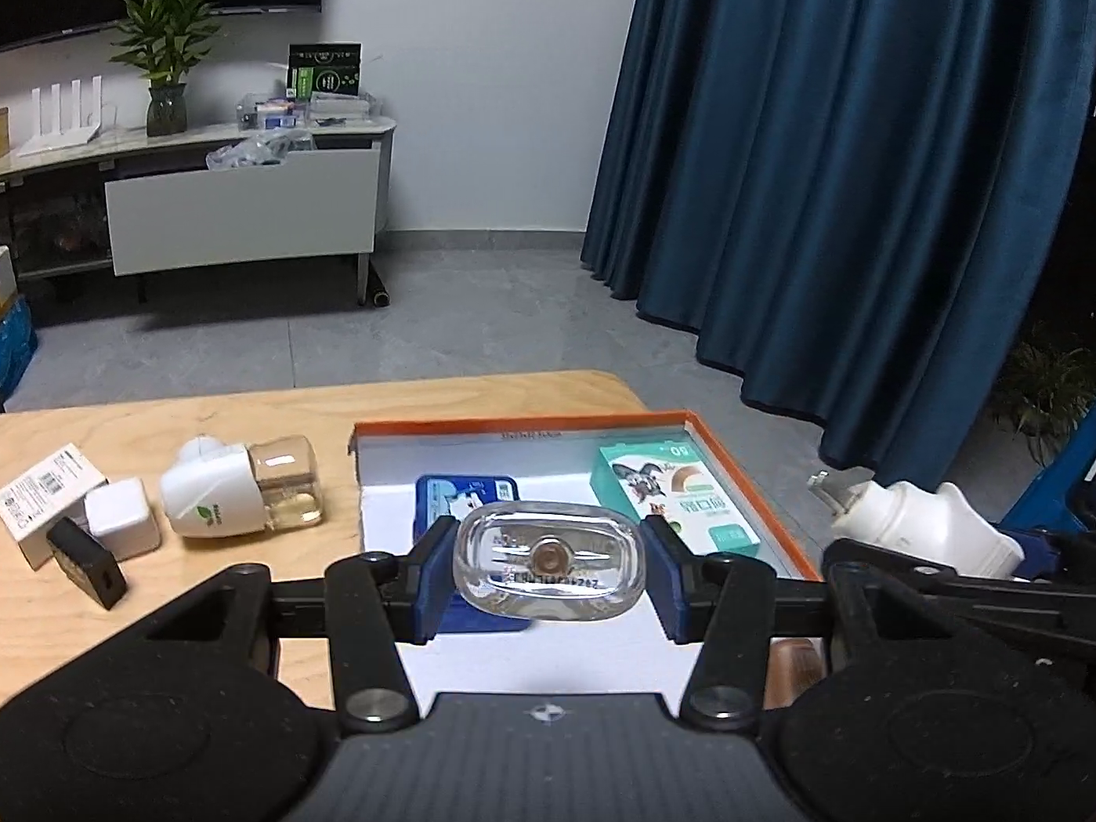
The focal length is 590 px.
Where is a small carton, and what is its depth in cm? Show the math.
Location: (652, 478)
Endpoints: (600, 448), (750, 527)
Apparent size = √((750 - 600)² + (527 - 448)²) = 170 px
True size ≈ 10.7 cm
Distance from the camera = focal length × true size / apparent size = 590 × 10.7 / 170 = 37.1 cm
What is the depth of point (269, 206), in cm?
106.5
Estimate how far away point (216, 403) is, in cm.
39.6
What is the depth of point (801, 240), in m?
1.124
